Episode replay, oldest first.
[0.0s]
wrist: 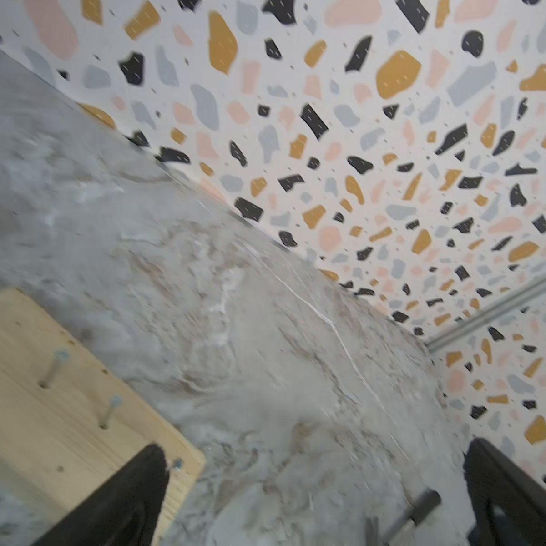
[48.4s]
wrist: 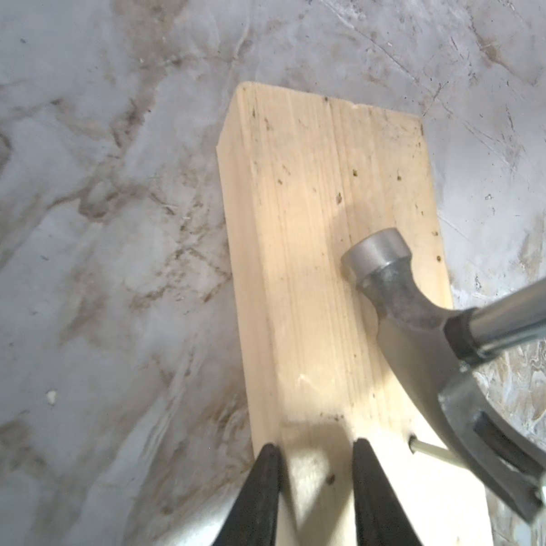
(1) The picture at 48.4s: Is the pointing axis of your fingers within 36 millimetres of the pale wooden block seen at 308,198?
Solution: nope
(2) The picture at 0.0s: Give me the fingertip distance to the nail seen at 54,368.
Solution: I estimate 234 millimetres.
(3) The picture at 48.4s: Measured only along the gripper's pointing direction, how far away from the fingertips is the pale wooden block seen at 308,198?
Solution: 45 millimetres forward.
